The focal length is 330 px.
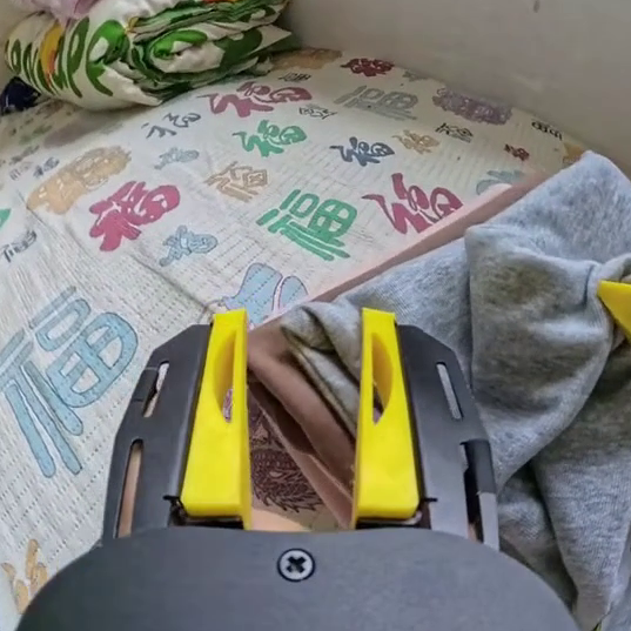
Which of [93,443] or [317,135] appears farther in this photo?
[317,135]

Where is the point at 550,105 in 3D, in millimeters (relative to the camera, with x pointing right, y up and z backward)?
(603, 525, -606)

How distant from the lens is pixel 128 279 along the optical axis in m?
0.36

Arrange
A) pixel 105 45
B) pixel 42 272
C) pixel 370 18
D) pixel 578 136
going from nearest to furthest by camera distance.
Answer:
pixel 42 272
pixel 105 45
pixel 578 136
pixel 370 18

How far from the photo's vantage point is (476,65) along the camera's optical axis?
2.188 feet

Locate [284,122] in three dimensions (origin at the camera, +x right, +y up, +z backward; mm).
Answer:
(-60, 389, -597)

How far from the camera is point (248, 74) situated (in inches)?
31.46

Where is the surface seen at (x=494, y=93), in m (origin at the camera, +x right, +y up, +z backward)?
(0.487, 0.591, -0.690)

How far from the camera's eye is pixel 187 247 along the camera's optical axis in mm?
386

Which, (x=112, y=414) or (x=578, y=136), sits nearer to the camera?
(x=112, y=414)

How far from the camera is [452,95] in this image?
2.347ft

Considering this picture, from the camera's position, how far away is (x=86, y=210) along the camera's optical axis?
439mm

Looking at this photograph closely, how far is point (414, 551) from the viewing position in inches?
1.94

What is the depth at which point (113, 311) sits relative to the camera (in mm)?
328

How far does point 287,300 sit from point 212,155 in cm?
35.7

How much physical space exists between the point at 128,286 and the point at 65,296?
93mm

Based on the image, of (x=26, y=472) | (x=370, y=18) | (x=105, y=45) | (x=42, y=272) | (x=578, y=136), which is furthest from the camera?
(x=370, y=18)

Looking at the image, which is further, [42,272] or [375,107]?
[375,107]

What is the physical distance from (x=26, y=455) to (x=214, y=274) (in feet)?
0.92

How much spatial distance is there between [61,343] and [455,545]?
39.9 centimetres

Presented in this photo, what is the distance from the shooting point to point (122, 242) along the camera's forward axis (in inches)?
15.51

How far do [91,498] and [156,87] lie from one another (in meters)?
0.90

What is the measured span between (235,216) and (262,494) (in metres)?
0.34
